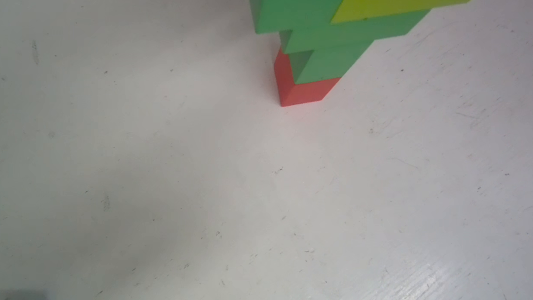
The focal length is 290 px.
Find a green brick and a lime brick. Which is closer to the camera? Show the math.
Green brick: pixel (316, 38), depth ≈ 13.0 cm
Lime brick: pixel (370, 1), depth ≈ 10.9 cm
Compare the depths: 10.9 < 13.0
Closer to the camera: lime brick
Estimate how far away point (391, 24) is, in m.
0.13
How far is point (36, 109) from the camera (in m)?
0.21
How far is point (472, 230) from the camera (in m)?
0.21
